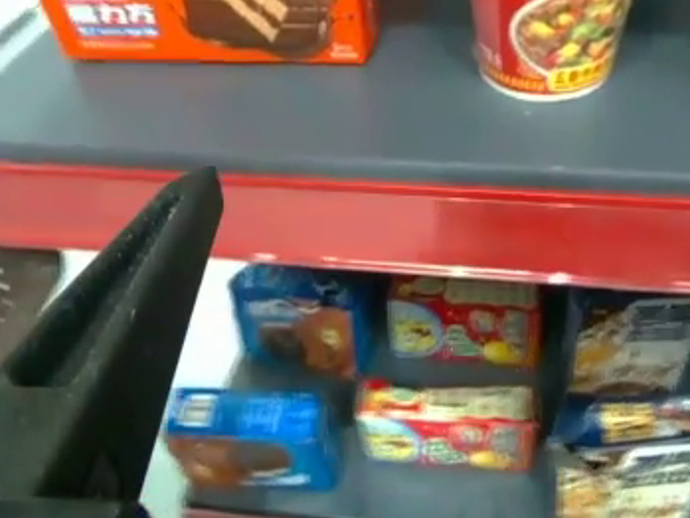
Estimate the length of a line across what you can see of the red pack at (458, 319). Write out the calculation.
True span ≈ 15.9 cm
Edge pixels: (387, 313), (539, 326)
Apparent span = √((539 − 387)² + (326 − 313)²) = 153 px
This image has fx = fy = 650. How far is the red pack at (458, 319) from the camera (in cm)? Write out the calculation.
Depth = focal length × true span / apparent span = 650 × 15.9 / 153 = 67.5 cm
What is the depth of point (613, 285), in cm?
27.9
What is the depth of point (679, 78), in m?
0.324
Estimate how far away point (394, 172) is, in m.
0.285
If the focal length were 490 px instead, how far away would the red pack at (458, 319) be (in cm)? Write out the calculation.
Depth = focal length × true span / apparent span = 490 × 15.9 / 153 = 50.9 cm
